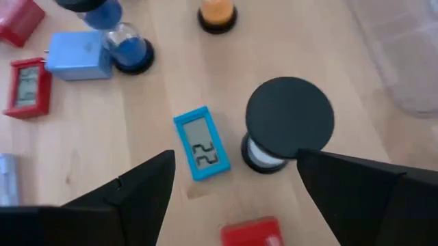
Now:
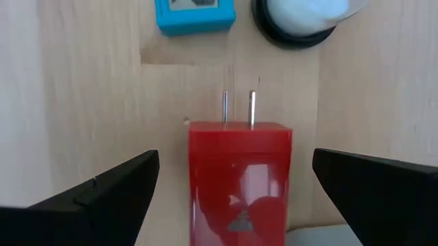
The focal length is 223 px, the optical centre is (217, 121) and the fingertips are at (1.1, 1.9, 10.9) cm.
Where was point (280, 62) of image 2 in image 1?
[265, 181]
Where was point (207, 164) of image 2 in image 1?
out of view
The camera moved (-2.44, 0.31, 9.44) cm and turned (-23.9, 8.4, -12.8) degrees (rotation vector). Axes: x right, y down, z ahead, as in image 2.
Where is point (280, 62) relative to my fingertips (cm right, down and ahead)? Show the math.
In image 1: (265, 181)
Lens distortion: small
With the camera's turn undone = (265, 181) rotated by (23.9, -8.4, 12.8) degrees = (227, 92)
Disparity in x = 227 - 280 = -53 px
Pixels from centre = 227 - 217 = 10 px
Depth = (focal length * move right - pixels from centre * move ahead) / disparity = (223 * (-2.44) - 10 * 9.44) / (-53) = (-544.12 - 94.4) / (-53) = -638.52 / (-53) = 12.0 cm
Right of the camera = (x - centre x) * depth / focal length = (280 - 217) * 12.0 / 223 = 3.4 cm
Down from the camera = (y - centre y) * depth / focal length = (62 - 121) * 12.0 / 223 = -3.2 cm
From the fingertips = (right, down, depth) - fingertips = (3.4, -3.2, 12.0) - (1.1, 1.9, 10.9) = (2.3, -5.1, 1.1) cm
Would closing now pinch that exact spot? no
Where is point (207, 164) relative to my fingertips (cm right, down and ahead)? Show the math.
In image 1: out of view, so can't triangulate
Estimated depth ≈ 9.3 cm
Right of the camera = (x - centre x) * depth / focal length = (207 - 217) * 9.3 / 223 = -0.4 cm
Down from the camera = (y - centre y) * depth / focal length = (164 - 121) * 9.3 / 223 = 1.8 cm
From the fingertips = (right, down, depth) - fingertips = (-0.4, 1.8, 9.3) - (1.1, 1.9, 10.9) = (-1.5, -0.1, -1.6) cm
Would closing now pinch that exact spot? yes
